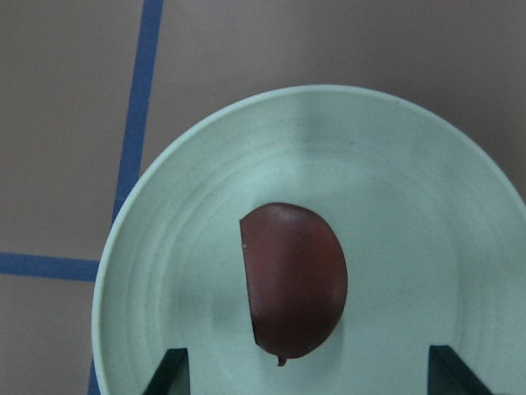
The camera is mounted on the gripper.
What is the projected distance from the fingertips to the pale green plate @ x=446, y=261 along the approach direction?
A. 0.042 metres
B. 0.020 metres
A.
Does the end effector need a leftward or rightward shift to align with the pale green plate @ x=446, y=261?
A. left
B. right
B.
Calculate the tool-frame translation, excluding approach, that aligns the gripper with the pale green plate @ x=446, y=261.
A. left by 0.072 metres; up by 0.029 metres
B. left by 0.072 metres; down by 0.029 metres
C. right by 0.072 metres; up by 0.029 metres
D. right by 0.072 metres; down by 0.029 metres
C.
